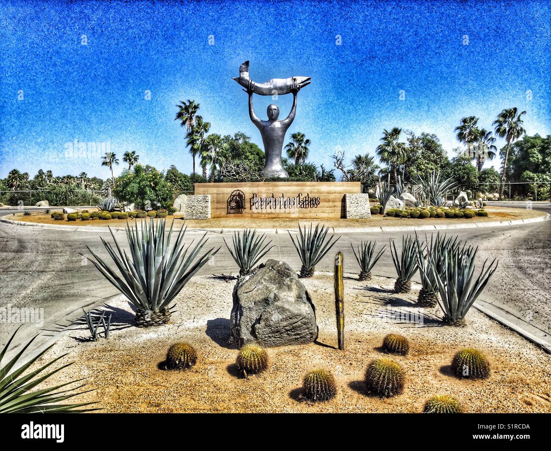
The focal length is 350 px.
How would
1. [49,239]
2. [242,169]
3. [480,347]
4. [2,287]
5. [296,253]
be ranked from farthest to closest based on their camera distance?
1. [242,169]
2. [49,239]
3. [296,253]
4. [2,287]
5. [480,347]

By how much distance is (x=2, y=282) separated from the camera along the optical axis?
7.87 meters

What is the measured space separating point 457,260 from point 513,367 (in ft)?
5.53

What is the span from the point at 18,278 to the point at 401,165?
141 feet

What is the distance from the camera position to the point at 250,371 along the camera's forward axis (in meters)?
3.45

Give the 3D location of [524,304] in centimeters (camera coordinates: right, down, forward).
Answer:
(412, 131, 584)

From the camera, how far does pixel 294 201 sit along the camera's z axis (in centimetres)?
2116

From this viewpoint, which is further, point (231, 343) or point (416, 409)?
point (231, 343)

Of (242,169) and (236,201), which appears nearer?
(236,201)

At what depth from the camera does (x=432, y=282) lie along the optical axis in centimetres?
562

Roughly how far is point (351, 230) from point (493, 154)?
36.0 m

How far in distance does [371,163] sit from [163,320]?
33.4 meters

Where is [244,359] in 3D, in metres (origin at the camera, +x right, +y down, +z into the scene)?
(-0.30, 1.31, 3.44)

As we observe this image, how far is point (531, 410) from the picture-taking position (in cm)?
287

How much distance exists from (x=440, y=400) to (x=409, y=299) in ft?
12.1

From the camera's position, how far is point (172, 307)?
567cm

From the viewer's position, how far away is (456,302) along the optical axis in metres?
4.86

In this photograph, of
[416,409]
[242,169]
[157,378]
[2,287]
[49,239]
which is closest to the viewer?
[416,409]

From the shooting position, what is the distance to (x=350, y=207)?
2161 cm

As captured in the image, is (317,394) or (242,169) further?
(242,169)

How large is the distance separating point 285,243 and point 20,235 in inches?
489

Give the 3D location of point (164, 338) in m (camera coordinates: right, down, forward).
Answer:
(-1.42, 1.45, 4.53)

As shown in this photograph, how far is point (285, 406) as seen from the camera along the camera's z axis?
2924 millimetres
